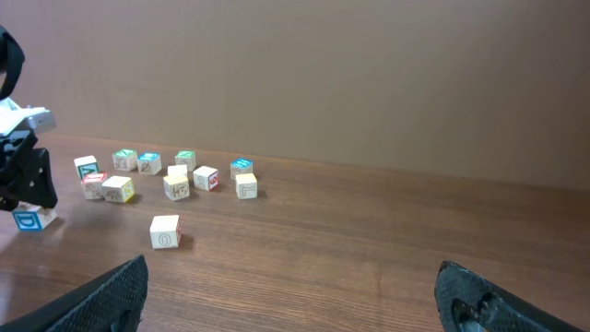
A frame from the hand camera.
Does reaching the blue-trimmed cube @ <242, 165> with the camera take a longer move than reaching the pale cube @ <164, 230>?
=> yes
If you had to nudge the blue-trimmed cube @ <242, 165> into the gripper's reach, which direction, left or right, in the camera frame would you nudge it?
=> right
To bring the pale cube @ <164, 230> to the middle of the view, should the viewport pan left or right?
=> left
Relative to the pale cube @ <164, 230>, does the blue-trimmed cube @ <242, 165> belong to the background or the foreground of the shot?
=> the background
